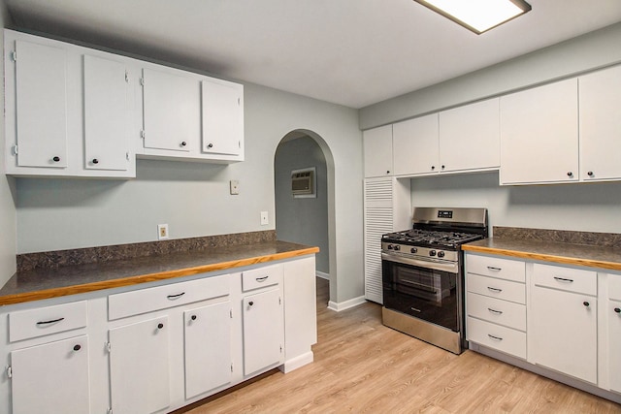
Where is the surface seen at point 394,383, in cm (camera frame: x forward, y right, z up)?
(214, 60, -125)

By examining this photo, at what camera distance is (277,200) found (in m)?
5.88

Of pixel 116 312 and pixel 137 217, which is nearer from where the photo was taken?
pixel 116 312

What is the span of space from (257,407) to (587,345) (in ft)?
7.01

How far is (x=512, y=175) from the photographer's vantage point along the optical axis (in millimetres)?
2477

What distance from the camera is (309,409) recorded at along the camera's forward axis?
1.89 metres

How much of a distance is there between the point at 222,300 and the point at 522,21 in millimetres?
2608

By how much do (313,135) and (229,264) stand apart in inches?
74.8

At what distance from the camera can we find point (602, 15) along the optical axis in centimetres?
187

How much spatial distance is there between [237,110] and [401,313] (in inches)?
93.2

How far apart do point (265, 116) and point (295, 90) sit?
445mm

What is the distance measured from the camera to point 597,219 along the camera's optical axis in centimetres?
228

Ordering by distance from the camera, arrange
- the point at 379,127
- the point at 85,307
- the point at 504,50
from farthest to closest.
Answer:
the point at 379,127 → the point at 504,50 → the point at 85,307

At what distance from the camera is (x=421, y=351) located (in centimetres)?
257

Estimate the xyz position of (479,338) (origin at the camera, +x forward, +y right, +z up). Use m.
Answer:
(2.45, 1.37, -1.07)

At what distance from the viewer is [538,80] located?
7.54 ft

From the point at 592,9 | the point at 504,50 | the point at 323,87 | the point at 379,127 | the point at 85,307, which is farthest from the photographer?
the point at 379,127

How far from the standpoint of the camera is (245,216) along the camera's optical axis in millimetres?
2752

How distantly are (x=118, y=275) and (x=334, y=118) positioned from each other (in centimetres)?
263

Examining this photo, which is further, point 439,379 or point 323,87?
point 323,87

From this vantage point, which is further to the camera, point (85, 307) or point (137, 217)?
point (137, 217)

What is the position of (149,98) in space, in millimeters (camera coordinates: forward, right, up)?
(2000, -1064, 720)

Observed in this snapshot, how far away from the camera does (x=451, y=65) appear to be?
2.53 meters
